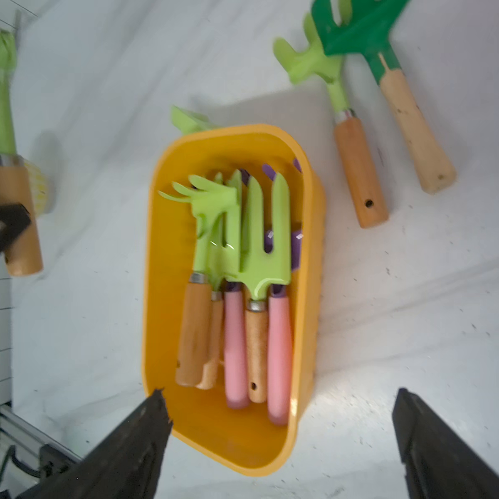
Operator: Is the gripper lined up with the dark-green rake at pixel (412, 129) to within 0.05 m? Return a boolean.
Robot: False
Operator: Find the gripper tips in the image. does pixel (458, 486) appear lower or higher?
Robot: In the image, pixel (458, 486) appears lower than the gripper tips.
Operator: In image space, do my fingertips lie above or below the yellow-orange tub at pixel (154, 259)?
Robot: In the camera image, the fingertips are below the yellow-orange tub at pixel (154, 259).
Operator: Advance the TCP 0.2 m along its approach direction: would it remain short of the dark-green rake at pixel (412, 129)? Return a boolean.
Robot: False
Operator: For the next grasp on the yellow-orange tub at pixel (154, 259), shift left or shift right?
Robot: Left!
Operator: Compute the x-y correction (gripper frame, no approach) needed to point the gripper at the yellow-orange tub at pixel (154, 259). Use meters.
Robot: Move 0.125 m to the left and 0.037 m down.
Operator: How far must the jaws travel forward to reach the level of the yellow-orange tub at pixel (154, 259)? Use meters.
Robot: Estimated 0.168 m.
